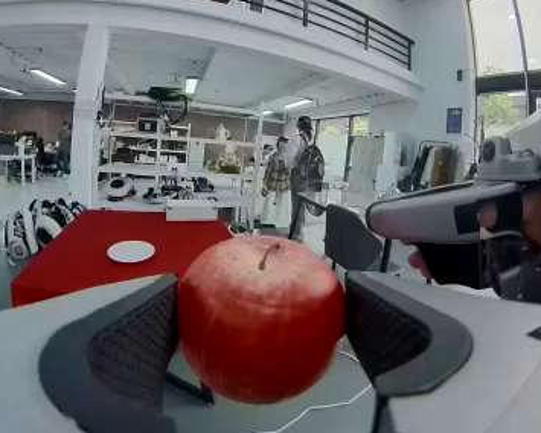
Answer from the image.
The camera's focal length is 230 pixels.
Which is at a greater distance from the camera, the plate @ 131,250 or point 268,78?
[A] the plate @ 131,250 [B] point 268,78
B
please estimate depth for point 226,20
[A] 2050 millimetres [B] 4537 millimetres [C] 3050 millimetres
A
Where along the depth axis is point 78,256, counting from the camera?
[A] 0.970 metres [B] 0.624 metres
B
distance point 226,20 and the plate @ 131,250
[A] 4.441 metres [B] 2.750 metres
B
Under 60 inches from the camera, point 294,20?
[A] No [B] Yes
A
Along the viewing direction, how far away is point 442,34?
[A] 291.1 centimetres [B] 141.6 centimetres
A
